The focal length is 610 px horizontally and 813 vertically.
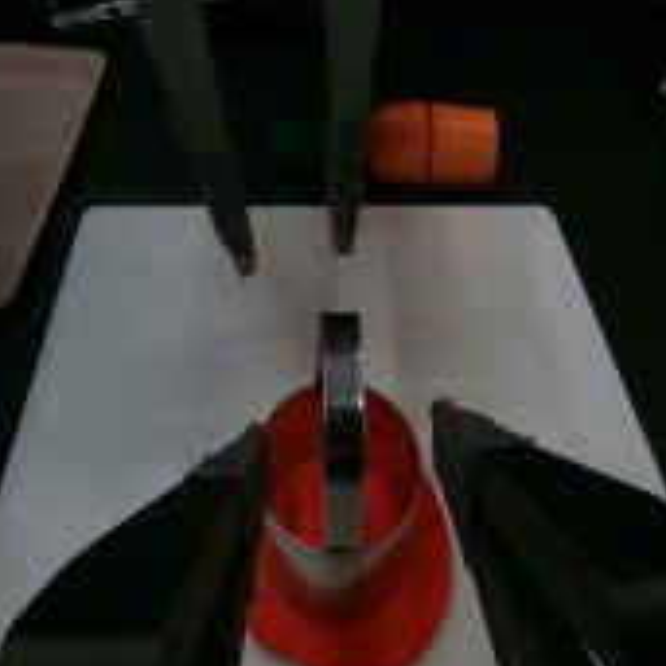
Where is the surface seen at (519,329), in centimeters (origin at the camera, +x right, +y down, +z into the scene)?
(9.2, -0.1, 29.8)

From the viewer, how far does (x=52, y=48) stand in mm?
429

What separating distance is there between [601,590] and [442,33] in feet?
1.55

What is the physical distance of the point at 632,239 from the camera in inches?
13.62

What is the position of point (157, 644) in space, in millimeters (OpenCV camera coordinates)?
(-20, 27, 71)

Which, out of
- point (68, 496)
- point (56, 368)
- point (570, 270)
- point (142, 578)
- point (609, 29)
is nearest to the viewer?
point (142, 578)

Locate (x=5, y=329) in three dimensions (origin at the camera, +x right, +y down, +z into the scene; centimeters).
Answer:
(-15.6, -0.1, 28.9)

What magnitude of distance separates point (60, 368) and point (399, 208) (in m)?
0.19

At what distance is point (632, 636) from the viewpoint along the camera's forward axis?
7.1 centimetres

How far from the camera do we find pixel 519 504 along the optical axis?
0.10 meters

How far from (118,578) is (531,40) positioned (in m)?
0.50

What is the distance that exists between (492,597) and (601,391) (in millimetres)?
187

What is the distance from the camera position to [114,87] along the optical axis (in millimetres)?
423

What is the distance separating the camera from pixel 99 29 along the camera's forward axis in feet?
1.56

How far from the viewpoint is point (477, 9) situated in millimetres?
521

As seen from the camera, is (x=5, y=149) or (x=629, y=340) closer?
(x=629, y=340)

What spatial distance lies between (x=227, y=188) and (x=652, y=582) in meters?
0.17

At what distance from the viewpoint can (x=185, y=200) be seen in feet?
1.16

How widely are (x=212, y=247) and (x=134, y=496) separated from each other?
4.74 inches

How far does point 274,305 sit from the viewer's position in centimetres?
30.1

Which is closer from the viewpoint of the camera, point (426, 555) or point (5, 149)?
point (426, 555)

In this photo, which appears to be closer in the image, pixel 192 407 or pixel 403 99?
pixel 192 407

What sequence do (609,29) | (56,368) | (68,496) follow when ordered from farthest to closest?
(609,29) → (56,368) → (68,496)
